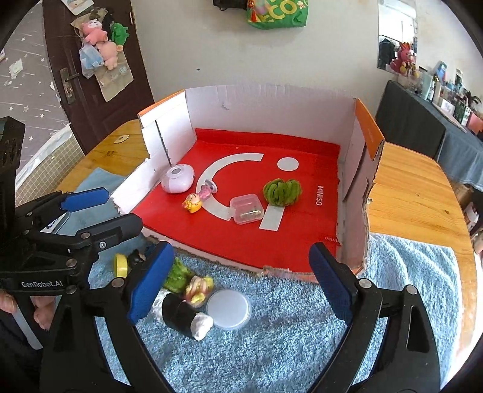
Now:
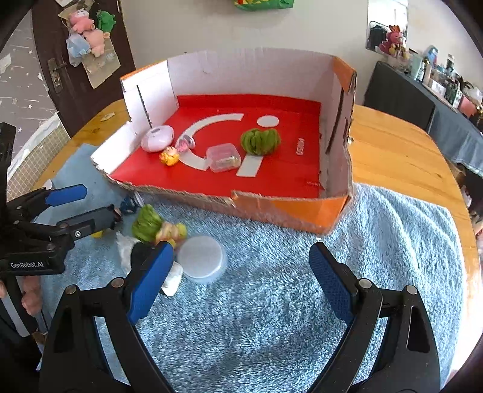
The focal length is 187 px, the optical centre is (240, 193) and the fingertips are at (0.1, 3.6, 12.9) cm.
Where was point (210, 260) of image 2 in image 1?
[237, 312]
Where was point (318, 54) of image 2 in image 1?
[339, 95]
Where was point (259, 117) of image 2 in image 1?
[279, 159]
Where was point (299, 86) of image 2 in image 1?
[319, 126]
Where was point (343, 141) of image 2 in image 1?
[362, 202]
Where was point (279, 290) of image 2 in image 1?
[296, 336]
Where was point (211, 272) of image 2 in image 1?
[238, 323]
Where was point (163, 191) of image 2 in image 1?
[189, 248]
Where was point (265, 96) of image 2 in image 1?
[284, 136]
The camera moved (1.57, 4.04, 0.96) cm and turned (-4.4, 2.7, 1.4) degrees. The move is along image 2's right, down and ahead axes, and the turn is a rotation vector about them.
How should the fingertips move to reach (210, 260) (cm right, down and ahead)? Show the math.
Same point in image 1: (237, 312)
Lens distortion: too large to triangulate
Depth ~ 13.1 cm
Right of the camera ~ -2.2 cm
Down from the camera ~ 5.0 cm
Offset = (right, down, depth) - fingertips = (-2.2, 5.0, 13.1) - (0.1, 3.6, 12.9) = (-2.3, 1.4, 0.2) cm
Would the fingertips close on that exact spot? maybe
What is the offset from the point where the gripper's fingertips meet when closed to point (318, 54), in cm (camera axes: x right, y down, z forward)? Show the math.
Same point in image 1: (339, 95)
Lens distortion: too large to triangulate
Depth ~ 18.4 cm
Right of the camera ~ 10.5 cm
Down from the camera ~ -18.7 cm
Offset = (right, down, depth) - fingertips = (10.5, -18.7, 18.4) - (0.1, 3.6, 12.9) = (10.4, -22.3, 5.5) cm
Would the fingertips close on that exact spot? no
